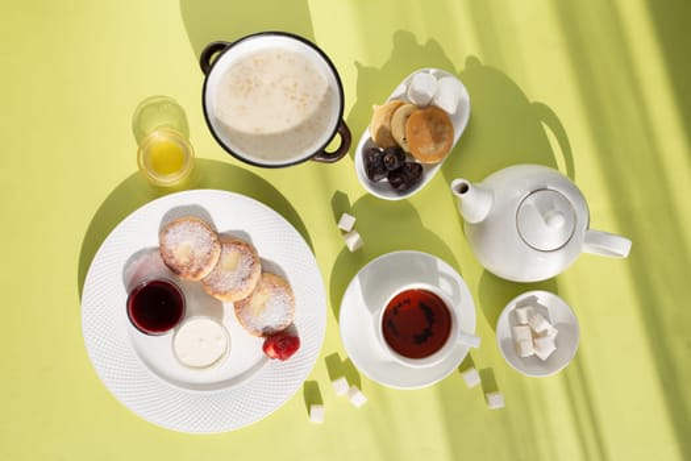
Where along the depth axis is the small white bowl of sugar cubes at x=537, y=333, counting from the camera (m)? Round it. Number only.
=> 1.10
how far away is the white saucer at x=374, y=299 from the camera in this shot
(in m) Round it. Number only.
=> 1.10
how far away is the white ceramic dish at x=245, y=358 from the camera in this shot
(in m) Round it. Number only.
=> 1.11
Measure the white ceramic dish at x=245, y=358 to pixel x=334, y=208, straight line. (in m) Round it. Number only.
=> 0.20
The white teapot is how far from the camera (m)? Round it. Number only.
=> 1.02
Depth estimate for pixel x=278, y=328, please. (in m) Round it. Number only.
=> 1.09
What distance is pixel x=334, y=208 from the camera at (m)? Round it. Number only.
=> 1.13
